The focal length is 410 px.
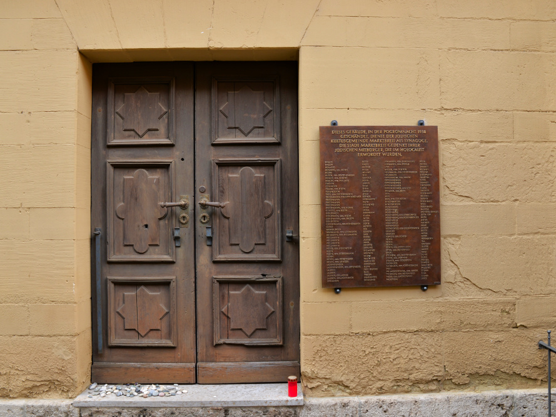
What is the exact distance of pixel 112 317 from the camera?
3383 mm

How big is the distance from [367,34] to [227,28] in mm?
1071

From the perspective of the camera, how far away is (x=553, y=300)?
3.12 meters

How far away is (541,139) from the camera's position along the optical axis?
3136 millimetres

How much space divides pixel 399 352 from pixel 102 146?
2881 millimetres

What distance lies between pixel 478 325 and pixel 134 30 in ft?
11.4

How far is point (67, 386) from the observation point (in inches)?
123

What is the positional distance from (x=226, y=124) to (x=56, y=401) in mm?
2476

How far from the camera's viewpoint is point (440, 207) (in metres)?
3.13

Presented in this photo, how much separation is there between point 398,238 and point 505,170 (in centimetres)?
99

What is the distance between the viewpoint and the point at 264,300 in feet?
11.0

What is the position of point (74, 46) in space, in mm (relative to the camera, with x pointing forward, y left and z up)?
(3170, 1554, 1236)

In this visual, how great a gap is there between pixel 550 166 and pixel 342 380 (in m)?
2.30

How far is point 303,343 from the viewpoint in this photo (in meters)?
3.11

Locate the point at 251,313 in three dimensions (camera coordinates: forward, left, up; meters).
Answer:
(3.36, 0.22, -0.86)

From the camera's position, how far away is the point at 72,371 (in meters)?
3.12

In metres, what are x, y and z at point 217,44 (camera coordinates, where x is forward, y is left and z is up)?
(3.15, 0.46, 1.26)

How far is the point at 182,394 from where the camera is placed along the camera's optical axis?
318 cm
